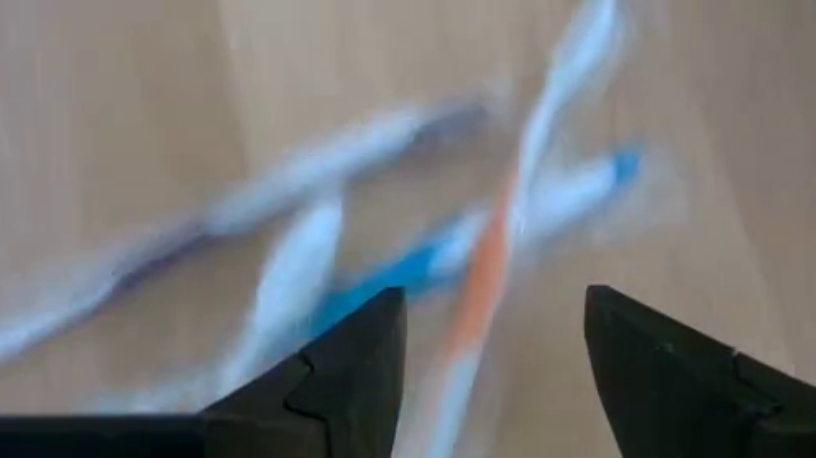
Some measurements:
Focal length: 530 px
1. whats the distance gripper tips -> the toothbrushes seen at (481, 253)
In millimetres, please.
~42 mm
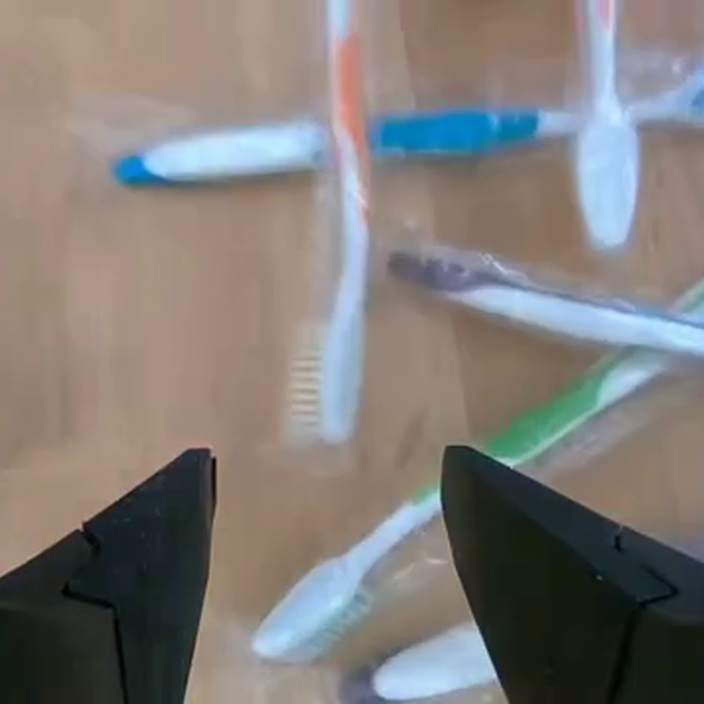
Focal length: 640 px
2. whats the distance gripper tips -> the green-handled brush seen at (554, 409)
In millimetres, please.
~79 mm
